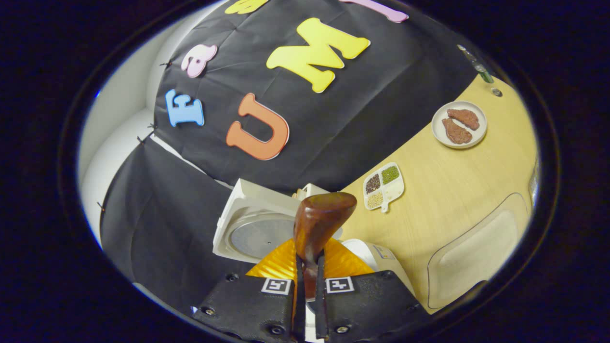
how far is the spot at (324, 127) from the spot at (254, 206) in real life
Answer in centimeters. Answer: The 3D distance between the spot at (254, 206) and the spot at (324, 127) comes to 50 centimeters.
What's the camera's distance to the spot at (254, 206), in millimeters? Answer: The range from the camera to the spot at (254, 206) is 183 millimeters.
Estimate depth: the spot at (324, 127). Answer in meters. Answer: Seen from the camera, the spot at (324, 127) lies at a depth of 0.60 meters.
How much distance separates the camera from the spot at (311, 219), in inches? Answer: The camera is separated from the spot at (311, 219) by 3 inches.
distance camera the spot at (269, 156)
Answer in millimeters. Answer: The depth of the spot at (269, 156) is 726 millimeters.
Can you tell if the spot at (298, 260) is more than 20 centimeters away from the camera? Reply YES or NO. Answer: NO.
